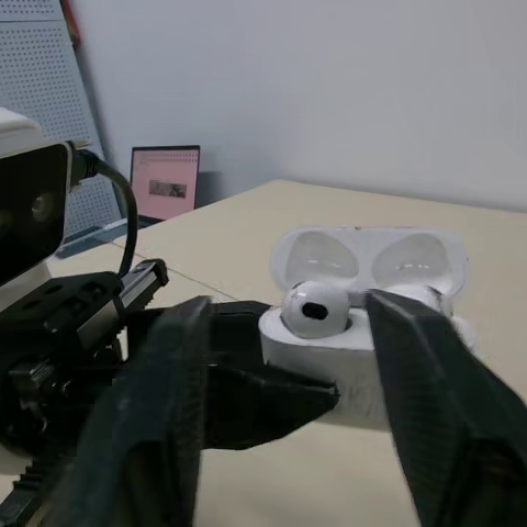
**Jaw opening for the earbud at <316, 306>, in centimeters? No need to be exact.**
I'd say 2 cm.

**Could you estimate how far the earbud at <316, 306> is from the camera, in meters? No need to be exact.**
It's roughly 0.11 m from the lens.

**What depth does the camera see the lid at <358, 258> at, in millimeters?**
It's roughly 122 mm from the lens.

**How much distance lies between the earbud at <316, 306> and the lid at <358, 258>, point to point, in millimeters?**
Roughly 20 mm.

